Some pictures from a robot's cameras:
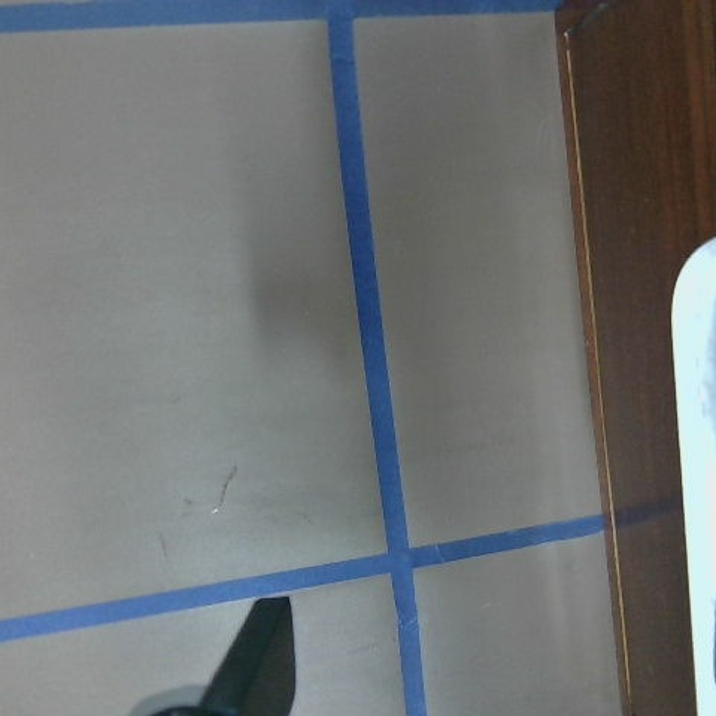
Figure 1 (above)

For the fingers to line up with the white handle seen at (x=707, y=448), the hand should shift 5.1 cm right.
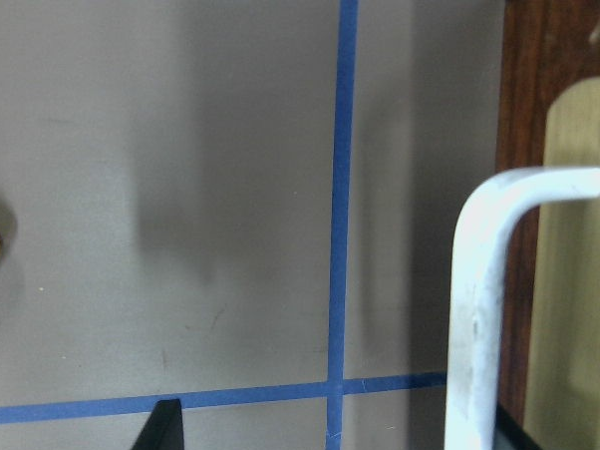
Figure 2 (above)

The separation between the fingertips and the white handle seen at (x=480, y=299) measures 6.5 cm.
